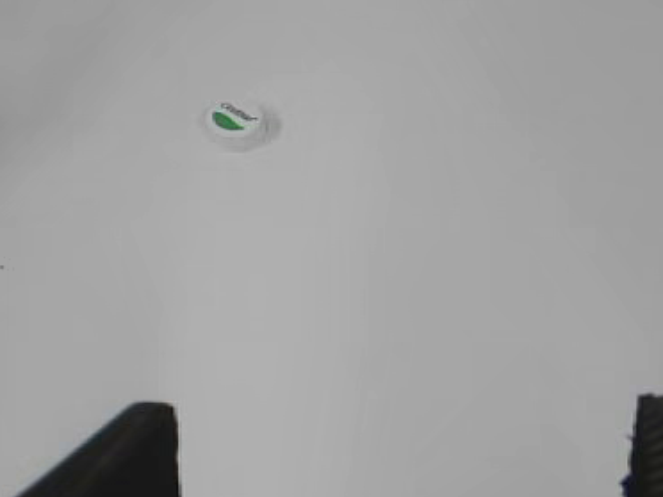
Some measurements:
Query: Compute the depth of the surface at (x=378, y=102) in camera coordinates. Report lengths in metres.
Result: 0.518
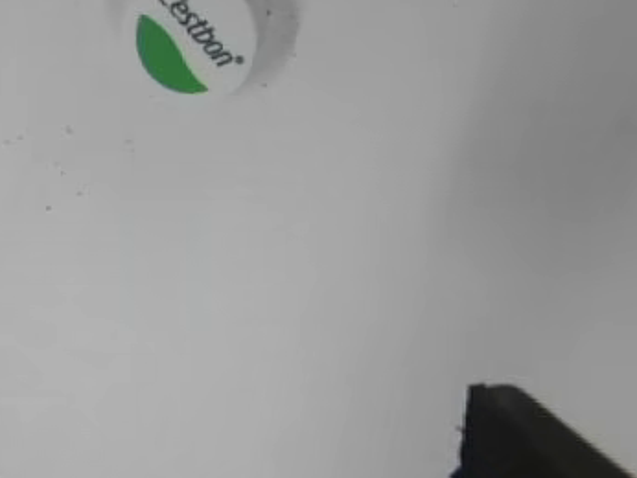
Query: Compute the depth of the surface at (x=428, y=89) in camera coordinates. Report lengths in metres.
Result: 0.214
